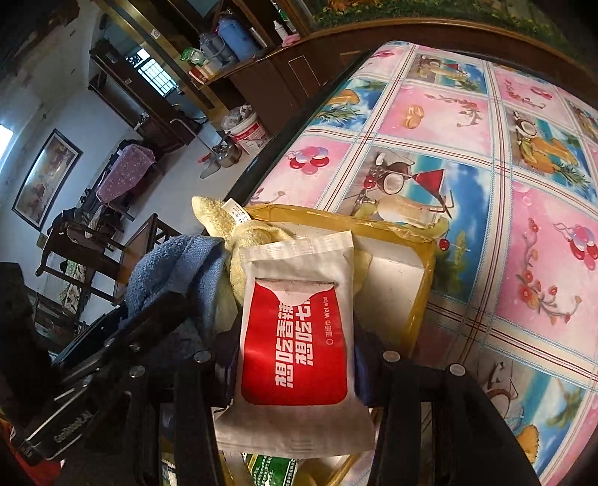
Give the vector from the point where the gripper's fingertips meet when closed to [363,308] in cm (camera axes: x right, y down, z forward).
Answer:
(4.5, 0.1, 2.0)

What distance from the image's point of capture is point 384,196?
18.1 centimetres

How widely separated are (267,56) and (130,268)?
1.36 m

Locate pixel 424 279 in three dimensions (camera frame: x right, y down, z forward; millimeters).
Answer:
(65, 13, 104)

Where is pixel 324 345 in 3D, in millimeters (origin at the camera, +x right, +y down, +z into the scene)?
(11, 37, 86)

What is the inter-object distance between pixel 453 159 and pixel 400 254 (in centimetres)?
12.1

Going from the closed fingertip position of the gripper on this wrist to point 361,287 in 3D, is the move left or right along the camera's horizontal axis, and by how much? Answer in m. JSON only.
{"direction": "right", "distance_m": 0.045}

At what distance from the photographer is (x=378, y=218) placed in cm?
17.6

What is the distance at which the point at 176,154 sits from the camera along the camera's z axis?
9.727ft

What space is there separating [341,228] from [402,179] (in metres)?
0.09

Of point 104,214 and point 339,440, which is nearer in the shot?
point 339,440

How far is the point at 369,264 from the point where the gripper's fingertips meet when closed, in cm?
6.6

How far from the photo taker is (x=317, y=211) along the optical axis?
15.0cm

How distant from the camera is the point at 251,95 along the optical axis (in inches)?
49.47

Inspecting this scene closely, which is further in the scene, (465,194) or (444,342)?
(465,194)

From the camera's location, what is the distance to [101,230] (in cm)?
270.6

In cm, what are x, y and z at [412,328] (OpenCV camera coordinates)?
(5.6, 3.6, 9.6)

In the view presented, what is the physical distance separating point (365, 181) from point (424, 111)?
0.432 ft

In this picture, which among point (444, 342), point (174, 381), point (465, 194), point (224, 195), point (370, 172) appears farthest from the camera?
point (224, 195)

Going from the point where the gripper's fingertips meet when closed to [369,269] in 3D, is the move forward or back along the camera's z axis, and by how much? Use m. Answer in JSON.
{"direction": "forward", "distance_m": 0.030}

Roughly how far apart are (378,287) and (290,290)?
75 millimetres

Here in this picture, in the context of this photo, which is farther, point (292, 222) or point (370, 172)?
point (370, 172)

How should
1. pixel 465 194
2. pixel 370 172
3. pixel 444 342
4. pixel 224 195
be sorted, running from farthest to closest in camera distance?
pixel 224 195, pixel 370 172, pixel 465 194, pixel 444 342

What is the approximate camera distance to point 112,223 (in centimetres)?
287.4

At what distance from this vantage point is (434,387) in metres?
0.06

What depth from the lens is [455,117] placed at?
179 millimetres

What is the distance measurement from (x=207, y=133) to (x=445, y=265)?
10.642 feet
